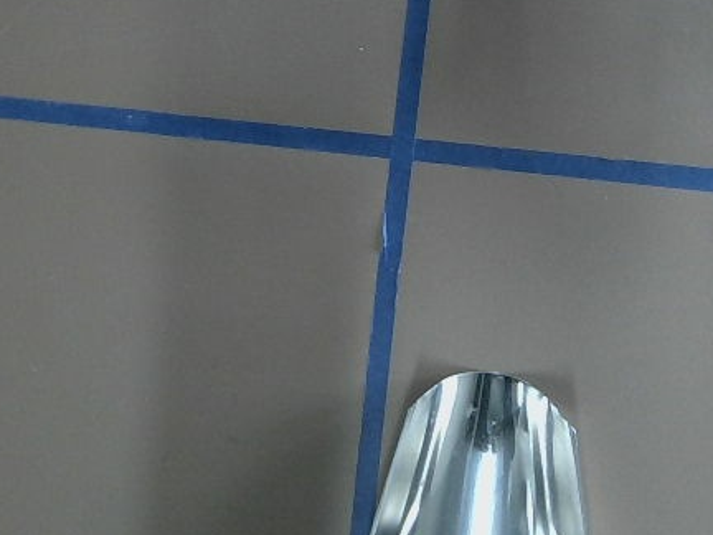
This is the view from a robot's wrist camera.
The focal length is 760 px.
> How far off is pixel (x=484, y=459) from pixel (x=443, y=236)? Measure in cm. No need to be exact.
About 10cm apart.
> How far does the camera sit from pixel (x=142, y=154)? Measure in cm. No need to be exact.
It's 35cm away.
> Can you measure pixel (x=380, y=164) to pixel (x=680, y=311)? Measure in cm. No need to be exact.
~15cm
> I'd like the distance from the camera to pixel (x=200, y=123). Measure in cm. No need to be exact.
It's about 35cm away.
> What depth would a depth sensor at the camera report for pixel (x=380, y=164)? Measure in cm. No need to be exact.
Around 34cm.
